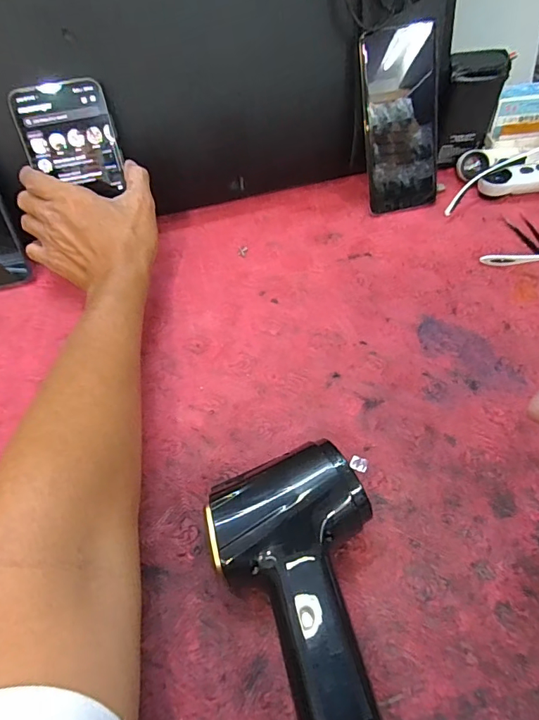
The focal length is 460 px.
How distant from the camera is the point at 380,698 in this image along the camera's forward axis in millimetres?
236

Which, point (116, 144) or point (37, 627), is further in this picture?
point (116, 144)

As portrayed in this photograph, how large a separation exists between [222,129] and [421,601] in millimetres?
438

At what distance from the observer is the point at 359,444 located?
0.32m

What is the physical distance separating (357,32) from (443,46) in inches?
3.36

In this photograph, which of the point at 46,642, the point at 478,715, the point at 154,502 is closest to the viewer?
the point at 46,642

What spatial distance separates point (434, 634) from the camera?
25.0cm

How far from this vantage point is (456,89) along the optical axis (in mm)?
461

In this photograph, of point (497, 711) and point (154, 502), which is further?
point (154, 502)

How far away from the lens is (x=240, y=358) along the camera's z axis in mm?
381

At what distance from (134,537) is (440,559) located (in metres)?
0.18

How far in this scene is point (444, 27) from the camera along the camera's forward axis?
0.43m

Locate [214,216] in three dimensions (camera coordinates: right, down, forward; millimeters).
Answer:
(-60, -157, 508)

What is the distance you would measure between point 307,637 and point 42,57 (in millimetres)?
456

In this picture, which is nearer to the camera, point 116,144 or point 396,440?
point 396,440

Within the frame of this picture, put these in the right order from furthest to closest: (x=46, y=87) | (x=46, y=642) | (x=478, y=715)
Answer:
1. (x=46, y=87)
2. (x=478, y=715)
3. (x=46, y=642)

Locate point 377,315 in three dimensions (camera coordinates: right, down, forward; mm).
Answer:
(93, -38, 397)

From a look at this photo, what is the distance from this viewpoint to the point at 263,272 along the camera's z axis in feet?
1.46

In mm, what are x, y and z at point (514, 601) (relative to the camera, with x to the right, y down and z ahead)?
(136, 135, 258)

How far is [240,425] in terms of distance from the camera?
0.34 metres

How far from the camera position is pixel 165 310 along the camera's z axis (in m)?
0.42

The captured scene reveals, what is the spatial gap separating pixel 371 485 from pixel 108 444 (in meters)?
0.17

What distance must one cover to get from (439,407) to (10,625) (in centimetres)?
28.3
